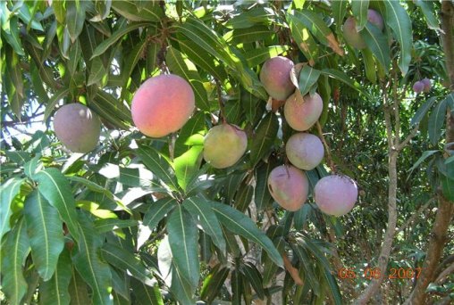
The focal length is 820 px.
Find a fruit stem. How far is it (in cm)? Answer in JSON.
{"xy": [326, 148], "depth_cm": 181.7}
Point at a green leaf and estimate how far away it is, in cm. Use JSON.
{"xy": [44, 234], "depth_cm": 130.6}
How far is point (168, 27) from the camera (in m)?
1.595
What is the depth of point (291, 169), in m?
1.799
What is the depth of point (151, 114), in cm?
151.4
